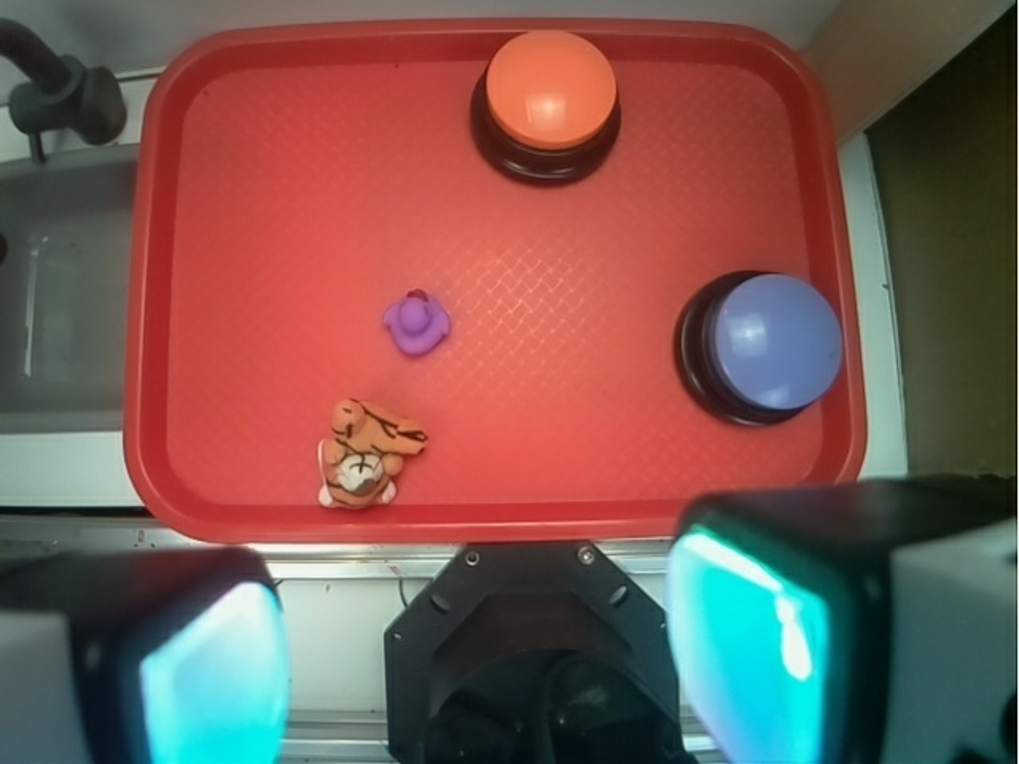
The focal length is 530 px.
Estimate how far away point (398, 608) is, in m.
0.285
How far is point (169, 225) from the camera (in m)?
0.293
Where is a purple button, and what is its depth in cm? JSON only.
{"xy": [776, 335], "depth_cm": 26.2}
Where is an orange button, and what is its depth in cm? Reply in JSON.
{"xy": [550, 83], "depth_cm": 27.2}
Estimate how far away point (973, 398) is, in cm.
25.8
